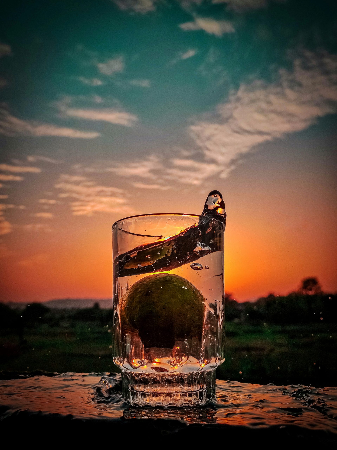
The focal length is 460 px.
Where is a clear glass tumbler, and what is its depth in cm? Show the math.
Position in the image: (167, 308)
Opposite edges: (166, 214), (169, 405)
Span in the image = √((169 − 166)² + (405 − 214)²) = 191 px
Real span ≈ 11.7 cm
Distance from the camera = focal length × real span ÷ span in the image = 460 × 11.7 ÷ 191 = 28.2 cm
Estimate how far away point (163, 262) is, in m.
0.296
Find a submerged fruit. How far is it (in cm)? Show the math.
Position in the image: (162, 310)
Opposite edges: (120, 309), (204, 312)
Span in the image = √((204 − 120)² + (312 − 309)²) = 84 px
Real span ≈ 4.9 cm
Distance from the camera = focal length × real span ÷ span in the image = 460 × 4.9 ÷ 84 = 26.8 cm
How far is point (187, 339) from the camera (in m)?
0.273
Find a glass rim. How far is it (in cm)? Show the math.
Position in the image: (156, 214)
Opposite edges: (112, 224), (202, 216)
Span in the image = √((202 − 112)² + (224 − 216)²) = 90 px
Real span ≈ 5.8 cm
Distance from the camera = focal length × real span ÷ span in the image = 460 × 5.8 ÷ 90 = 29.6 cm
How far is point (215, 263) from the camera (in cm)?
29.9
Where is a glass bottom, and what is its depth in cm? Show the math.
Position in the image: (168, 389)
Opposite edges: (122, 389), (214, 389)
Span in the image = 214 − 122 = 92 px
Real span ≈ 5.4 cm
Distance from the camera = focal length × real span ÷ span in the image = 460 × 5.4 ÷ 92 = 27.0 cm
